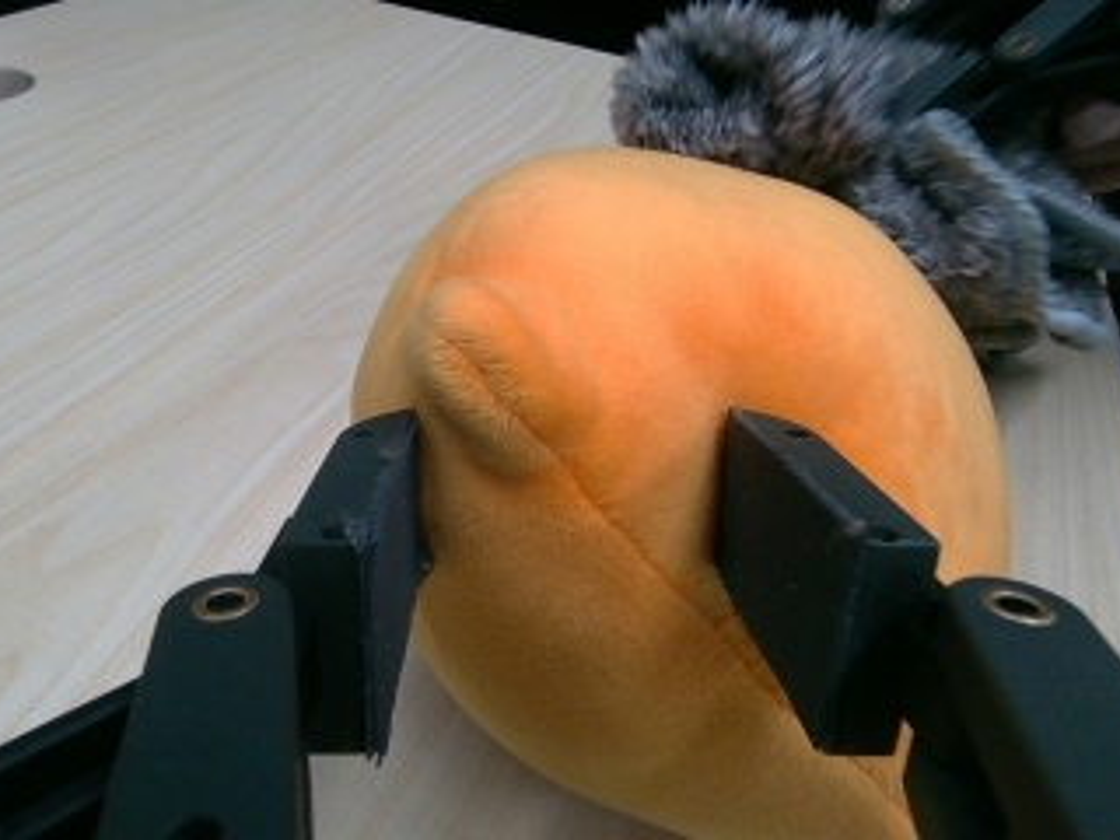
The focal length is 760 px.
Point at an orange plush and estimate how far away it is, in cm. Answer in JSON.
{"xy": [670, 456], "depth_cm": 9.1}
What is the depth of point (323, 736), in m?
0.074
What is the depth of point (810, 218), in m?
0.105
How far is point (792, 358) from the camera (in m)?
0.096
